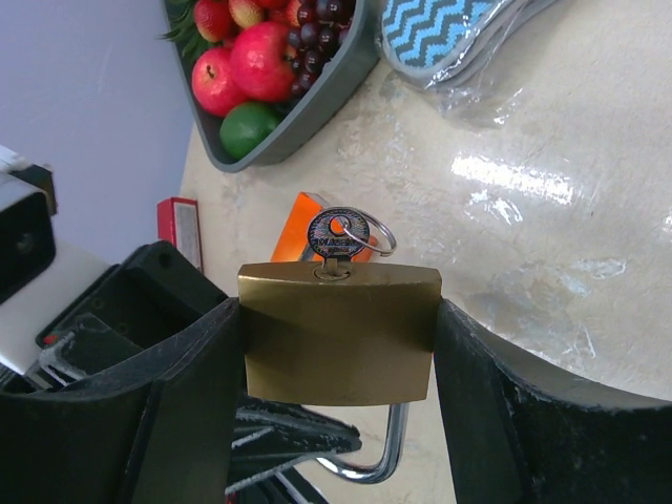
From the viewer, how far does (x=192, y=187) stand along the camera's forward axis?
0.613 metres

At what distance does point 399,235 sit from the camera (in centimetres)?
37.9

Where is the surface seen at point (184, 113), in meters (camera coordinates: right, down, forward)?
(-0.244, -0.220, 0.625)

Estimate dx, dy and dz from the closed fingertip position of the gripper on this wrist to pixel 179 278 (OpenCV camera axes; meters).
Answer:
(-0.076, -0.008, 0.043)

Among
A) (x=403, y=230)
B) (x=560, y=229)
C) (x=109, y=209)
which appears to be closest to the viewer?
(x=560, y=229)

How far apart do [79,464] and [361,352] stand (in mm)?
96

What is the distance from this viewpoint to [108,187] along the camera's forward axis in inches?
23.38

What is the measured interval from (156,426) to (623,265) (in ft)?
0.955

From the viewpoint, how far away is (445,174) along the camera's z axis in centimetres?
34.9

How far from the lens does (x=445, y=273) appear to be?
34.9cm

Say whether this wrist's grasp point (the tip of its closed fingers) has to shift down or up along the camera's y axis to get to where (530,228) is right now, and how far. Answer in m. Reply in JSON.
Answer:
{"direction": "up", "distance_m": 0.040}

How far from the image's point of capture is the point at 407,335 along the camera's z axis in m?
0.141

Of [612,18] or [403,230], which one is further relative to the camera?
[403,230]

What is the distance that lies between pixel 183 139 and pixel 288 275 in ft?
1.912

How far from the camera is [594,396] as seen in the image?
0.214 ft

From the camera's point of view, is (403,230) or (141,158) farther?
(141,158)

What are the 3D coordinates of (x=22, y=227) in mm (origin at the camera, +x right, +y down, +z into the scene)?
(-119, -12, 151)

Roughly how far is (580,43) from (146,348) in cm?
33.0

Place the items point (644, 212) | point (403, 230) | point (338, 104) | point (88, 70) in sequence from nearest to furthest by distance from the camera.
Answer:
point (644, 212) < point (403, 230) < point (338, 104) < point (88, 70)

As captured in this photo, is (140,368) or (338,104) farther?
(338,104)

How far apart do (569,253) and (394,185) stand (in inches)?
6.30

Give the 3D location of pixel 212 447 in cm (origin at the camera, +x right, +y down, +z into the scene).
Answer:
(-3.3, 4.7, 10.3)

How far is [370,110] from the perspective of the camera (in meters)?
0.401

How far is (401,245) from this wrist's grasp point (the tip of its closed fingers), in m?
0.237

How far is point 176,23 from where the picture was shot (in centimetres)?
50.8

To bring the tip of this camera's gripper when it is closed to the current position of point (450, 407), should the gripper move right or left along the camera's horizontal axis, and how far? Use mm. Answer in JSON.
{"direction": "right", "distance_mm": 32}

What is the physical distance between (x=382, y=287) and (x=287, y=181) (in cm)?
36.6
